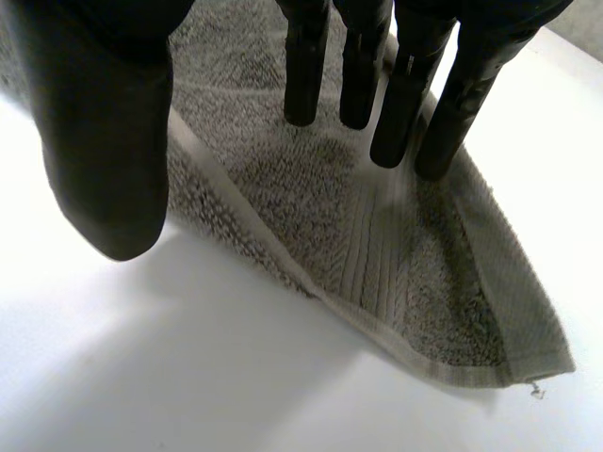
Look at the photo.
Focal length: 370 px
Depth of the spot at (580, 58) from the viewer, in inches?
approximately 20.8 in
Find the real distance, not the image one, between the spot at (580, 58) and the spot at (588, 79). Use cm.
approximately 6.8 cm
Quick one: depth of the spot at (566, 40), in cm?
approximately 55.7 cm
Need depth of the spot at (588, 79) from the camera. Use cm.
approximately 48.4 cm
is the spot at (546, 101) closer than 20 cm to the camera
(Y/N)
N
